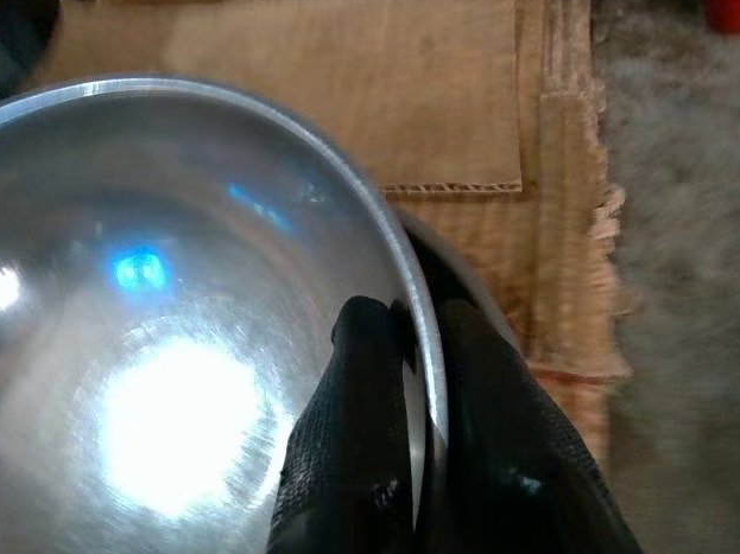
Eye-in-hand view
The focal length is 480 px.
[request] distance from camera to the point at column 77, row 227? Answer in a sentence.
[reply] The distance from the camera to the point at column 77, row 227 is 5.1 in.
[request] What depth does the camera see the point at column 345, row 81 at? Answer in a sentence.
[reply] The z-distance from the camera to the point at column 345, row 81 is 8.7 in.
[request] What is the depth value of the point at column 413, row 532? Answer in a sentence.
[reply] In this image, the depth of the point at column 413, row 532 is roughly 2.7 in.
